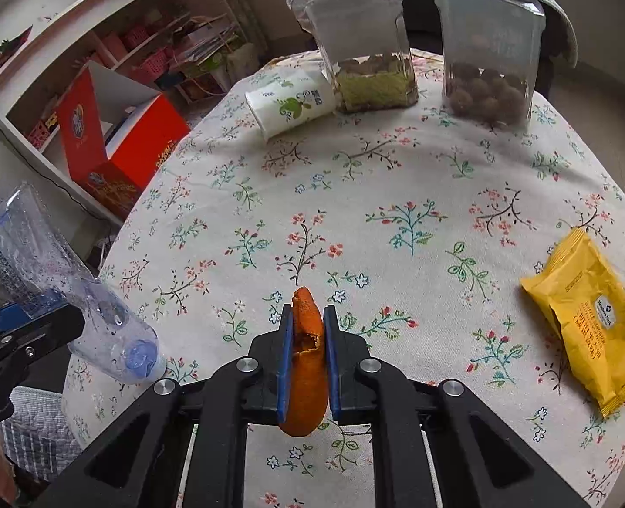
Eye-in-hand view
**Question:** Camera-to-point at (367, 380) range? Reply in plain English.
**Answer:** About 0.075 m from the camera.

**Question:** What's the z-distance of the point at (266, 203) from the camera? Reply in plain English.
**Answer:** About 0.233 m from the camera.

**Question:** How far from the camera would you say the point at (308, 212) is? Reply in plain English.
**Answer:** The point at (308, 212) sits about 0.215 m away.

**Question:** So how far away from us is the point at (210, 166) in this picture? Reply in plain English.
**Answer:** About 0.300 m.

